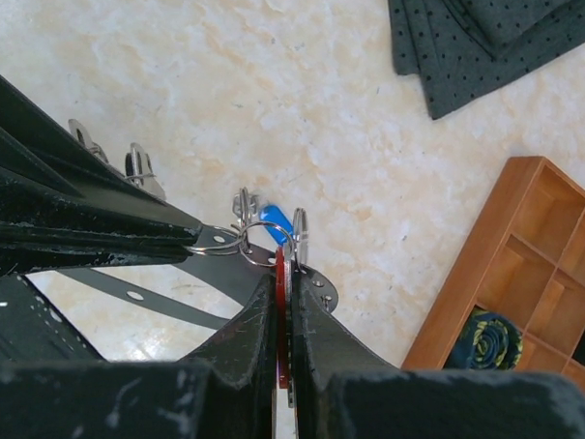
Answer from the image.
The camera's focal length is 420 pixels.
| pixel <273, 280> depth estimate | 0.129 m |
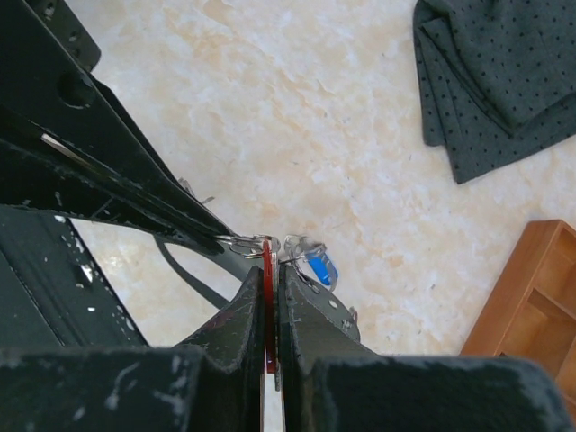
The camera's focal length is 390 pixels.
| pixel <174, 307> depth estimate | 0.397 m |
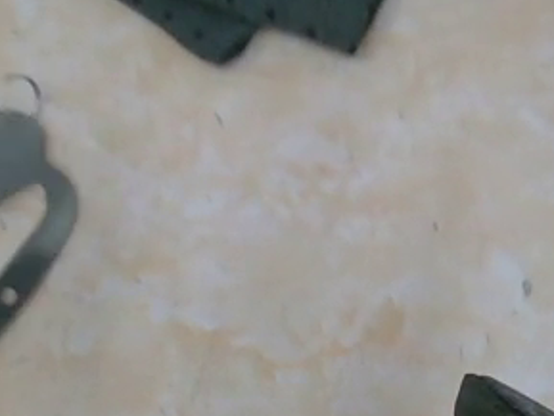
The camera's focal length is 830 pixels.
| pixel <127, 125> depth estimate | 0.402 m |
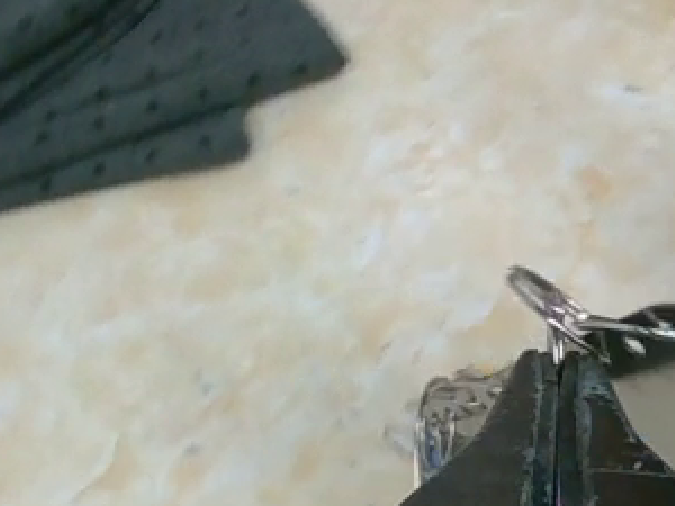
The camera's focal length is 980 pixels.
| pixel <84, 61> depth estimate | 0.455 m |
